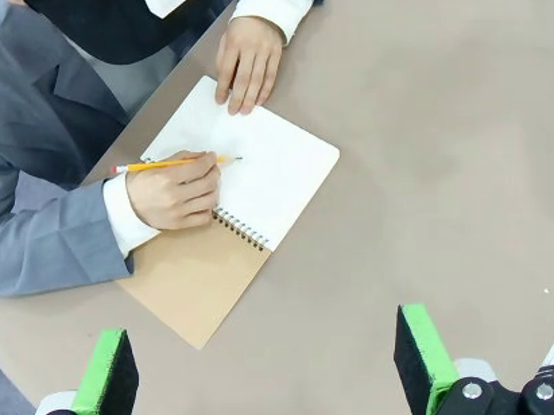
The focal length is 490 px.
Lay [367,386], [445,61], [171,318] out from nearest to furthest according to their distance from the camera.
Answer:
1. [367,386]
2. [171,318]
3. [445,61]

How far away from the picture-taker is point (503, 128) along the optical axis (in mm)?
561

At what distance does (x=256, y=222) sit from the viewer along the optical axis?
22.26 inches

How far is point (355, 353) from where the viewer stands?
52.0cm

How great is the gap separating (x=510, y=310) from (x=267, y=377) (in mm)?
286

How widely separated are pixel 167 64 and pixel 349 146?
0.29 m

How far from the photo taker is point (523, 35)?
588mm

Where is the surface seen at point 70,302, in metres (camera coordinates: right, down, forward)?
(-0.257, 0.123, 0.568)

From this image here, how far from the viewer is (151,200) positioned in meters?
0.52

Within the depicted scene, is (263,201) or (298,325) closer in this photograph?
(298,325)

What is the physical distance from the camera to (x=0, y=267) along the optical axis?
0.54 metres

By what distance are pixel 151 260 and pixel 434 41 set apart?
45.9 centimetres

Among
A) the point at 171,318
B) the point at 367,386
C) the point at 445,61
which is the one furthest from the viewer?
the point at 445,61

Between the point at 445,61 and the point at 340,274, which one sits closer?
the point at 340,274

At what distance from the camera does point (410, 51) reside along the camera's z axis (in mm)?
598

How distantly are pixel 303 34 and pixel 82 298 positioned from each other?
1.467 ft

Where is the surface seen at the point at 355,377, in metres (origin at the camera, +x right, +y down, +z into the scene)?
(0.089, 0.188, 0.514)

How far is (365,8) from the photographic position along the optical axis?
621 mm

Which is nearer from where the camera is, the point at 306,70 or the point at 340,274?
the point at 340,274

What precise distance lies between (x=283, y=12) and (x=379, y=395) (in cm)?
47.1

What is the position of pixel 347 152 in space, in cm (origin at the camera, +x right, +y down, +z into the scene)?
(8.4, -6.4, 57.6)

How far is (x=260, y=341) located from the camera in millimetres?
535

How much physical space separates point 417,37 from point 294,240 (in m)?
0.31
